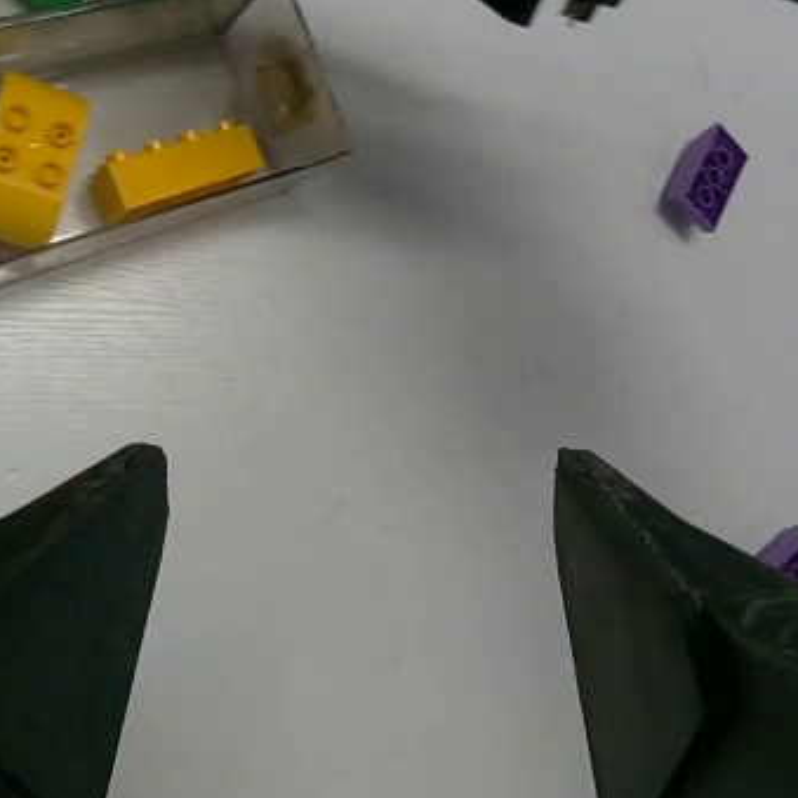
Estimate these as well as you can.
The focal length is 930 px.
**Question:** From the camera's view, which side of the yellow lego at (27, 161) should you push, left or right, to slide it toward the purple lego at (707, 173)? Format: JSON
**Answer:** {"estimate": "left"}

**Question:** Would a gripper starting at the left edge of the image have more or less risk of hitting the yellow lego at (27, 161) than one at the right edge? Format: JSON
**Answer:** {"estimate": "more"}

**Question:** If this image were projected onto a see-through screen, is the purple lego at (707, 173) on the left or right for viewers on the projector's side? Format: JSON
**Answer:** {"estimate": "right"}

